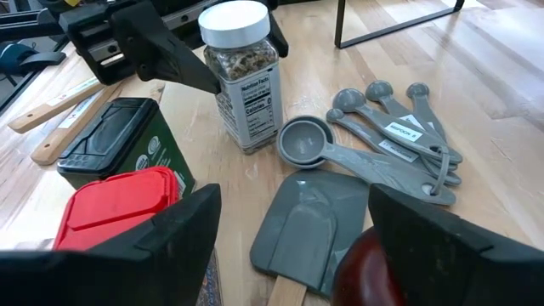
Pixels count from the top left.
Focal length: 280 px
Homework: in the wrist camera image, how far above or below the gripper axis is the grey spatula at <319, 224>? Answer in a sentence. Relative to where the jaws point in the wrist view, the grey spatula at <319, 224> is 5.0 centimetres down.
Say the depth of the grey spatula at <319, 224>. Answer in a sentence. The depth of the grey spatula at <319, 224> is 17.8 centimetres.
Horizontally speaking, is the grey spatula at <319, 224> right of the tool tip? yes
